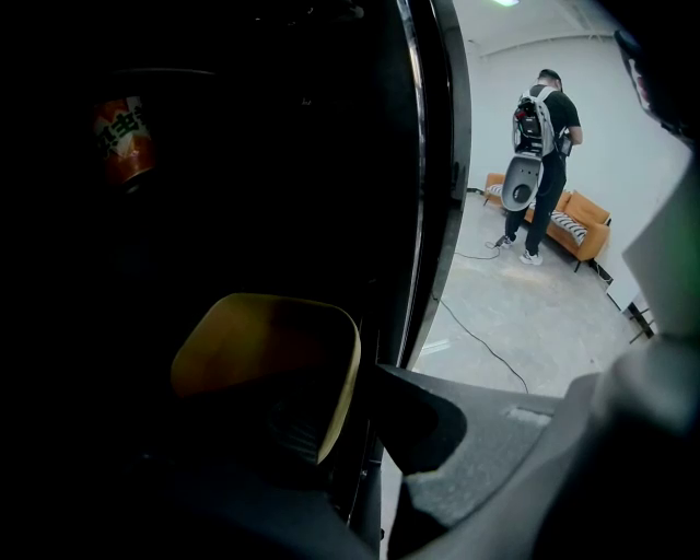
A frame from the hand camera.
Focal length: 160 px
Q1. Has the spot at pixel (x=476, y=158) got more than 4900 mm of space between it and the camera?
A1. no

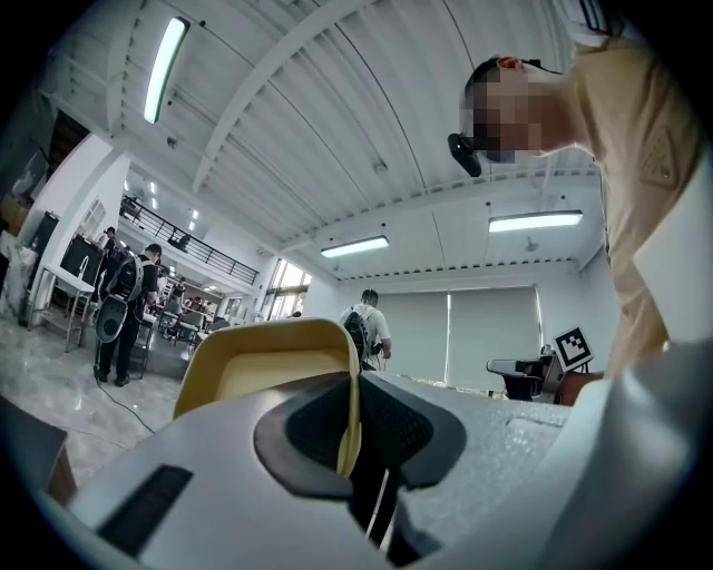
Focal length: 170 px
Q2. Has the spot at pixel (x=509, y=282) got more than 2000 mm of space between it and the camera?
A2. yes

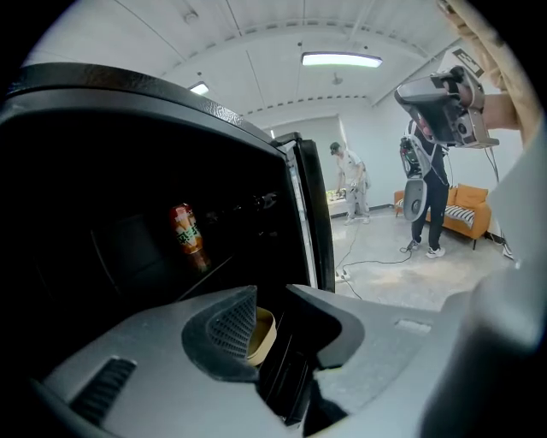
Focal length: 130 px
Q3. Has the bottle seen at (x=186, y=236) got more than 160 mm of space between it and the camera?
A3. yes

